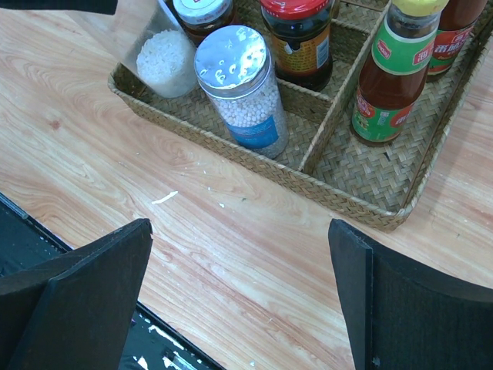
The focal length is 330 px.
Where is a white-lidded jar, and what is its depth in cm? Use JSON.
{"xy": [233, 62], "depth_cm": 24.2}
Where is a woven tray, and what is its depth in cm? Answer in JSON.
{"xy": [364, 180], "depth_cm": 34.9}
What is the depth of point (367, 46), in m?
0.33
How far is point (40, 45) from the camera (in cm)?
51.0
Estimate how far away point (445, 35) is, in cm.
29.5
